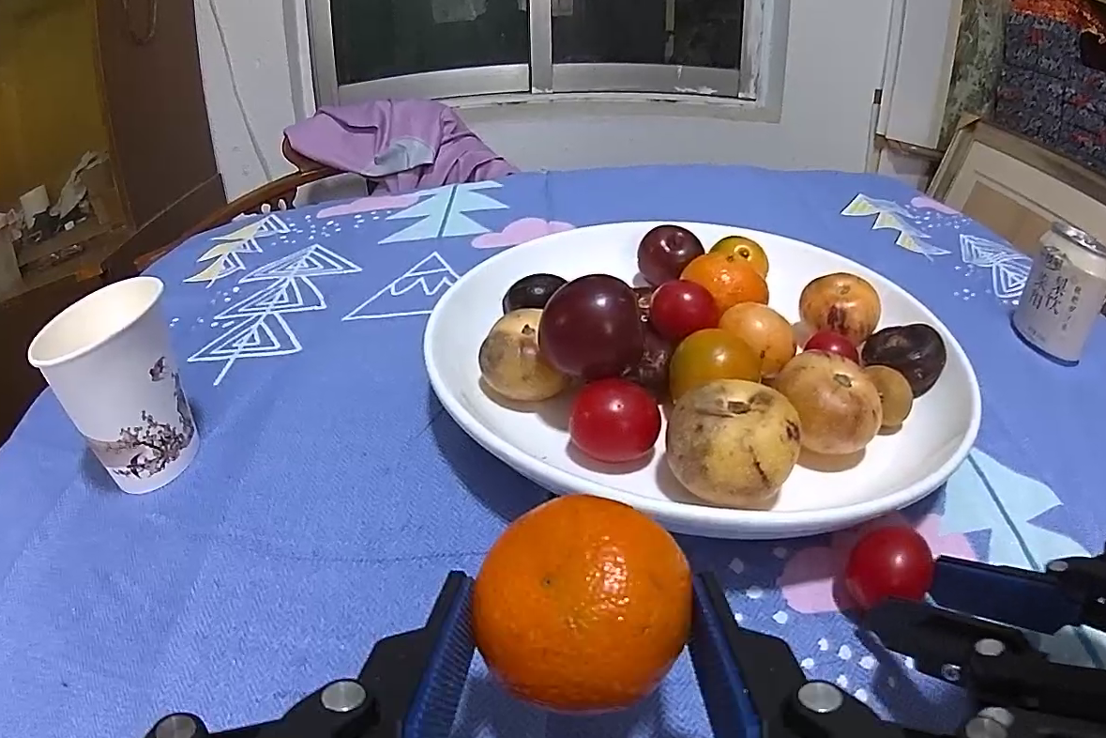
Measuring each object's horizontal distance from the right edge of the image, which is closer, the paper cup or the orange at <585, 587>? the orange
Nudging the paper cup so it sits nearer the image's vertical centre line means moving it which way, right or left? right
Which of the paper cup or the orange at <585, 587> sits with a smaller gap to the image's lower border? the orange
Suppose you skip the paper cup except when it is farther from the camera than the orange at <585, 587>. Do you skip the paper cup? no
